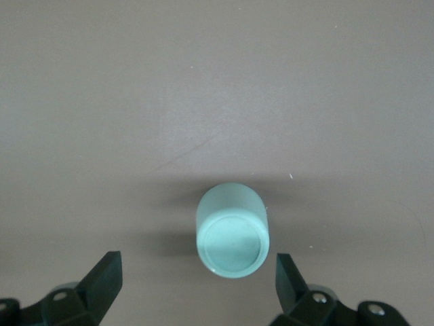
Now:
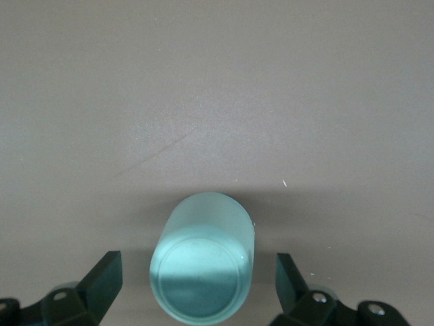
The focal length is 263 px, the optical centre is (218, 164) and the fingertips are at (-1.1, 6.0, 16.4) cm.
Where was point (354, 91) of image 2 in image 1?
[348, 102]
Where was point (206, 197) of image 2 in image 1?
[232, 186]
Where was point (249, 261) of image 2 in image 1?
[267, 233]
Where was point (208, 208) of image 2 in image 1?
[234, 195]
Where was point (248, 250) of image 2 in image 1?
[266, 226]
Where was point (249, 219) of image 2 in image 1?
[263, 203]
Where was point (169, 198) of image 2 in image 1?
[199, 187]
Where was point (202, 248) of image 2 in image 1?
[235, 224]
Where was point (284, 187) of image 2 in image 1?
[290, 179]
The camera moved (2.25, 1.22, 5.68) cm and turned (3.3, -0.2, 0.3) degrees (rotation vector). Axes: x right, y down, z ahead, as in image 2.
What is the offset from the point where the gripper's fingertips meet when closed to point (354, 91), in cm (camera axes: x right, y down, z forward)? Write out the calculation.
In image 1: (348, 102)
Lens distortion: small
With the camera's turn undone = (348, 102) rotated by (-3.3, 0.2, -0.3) degrees = (347, 117)
Shift in y = 117 - 91 = 26 px
Pixels from centre = 117 - 164 = -47 px
Depth = (focal length * move down - pixels from centre * move ahead) / shift = (263 * 1.22 - (-47) * 5.68) / 26 = (320.86 - (-266.96)) / 26 = 587.82 / 26 = 22.6 cm
Right of the camera = (x - centre x) * depth / focal length = (354 - 218) * 22.6 / 263 = 11.7 cm
Down from the camera = (y - centre y) * depth / focal length = (91 - 164) * 22.6 / 263 = -6.3 cm
Offset = (right, down, depth) - fingertips = (11.7, -6.3, 22.6) - (-1.1, 6.0, 16.4) = (12.8, -12.3, 6.2) cm
Would the fingertips close on that exact spot? no
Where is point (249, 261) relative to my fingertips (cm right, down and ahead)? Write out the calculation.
In image 1: (267, 233)
Lens distortion: small
With the camera's turn undone = (267, 233) rotated by (-3.3, 0.2, -0.3) degrees = (269, 249)
Shift in x = 269 - 249 = 20 px
Pixels from centre = 269 - 218 = 51 px
Depth = (focal length * move right - pixels from centre * move ahead) / shift = (263 * 2.25 - 51 * 5.68) / 20 = (591.75 - 289.68) / 20 = 302.07 / 20 = 15.1 cm
Right of the camera = (x - centre x) * depth / focal length = (249 - 218) * 15.1 / 263 = 1.8 cm
Down from the camera = (y - centre y) * depth / focal length = (261 - 164) * 15.1 / 263 = 5.6 cm
Offset = (right, down, depth) - fingertips = (1.8, 5.6, 15.1) - (-1.1, 6.0, 16.4) = (2.9, -0.4, -1.3) cm
Would the fingertips close on that exact spot? maybe
